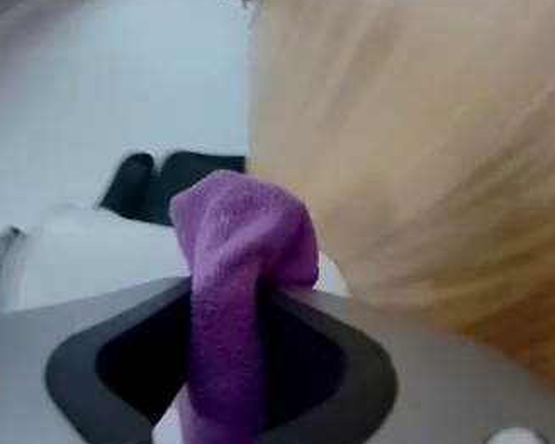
Please tell me the depth of the point at (314, 314) as seen from the camera. Tell me briefly.
It's roughly 3.4in from the lens.
how far away is the point at (207, 373) from the cloth seen at (233, 299)
Tell me briefly.
Around 1.5in.
In this image, which is closer: the cloth seen at (233, 299) or the point at (138, 312)? Tell me briefly.
The point at (138, 312) is nearer.
In this image, which is closer: the point at (248, 263) or the point at (133, 312)? Tell me briefly.
It looks like the point at (133, 312) is nearer.
Distance from the point at (314, 314) to the point at (246, 292)? Tell me briefly.
approx 1.1in
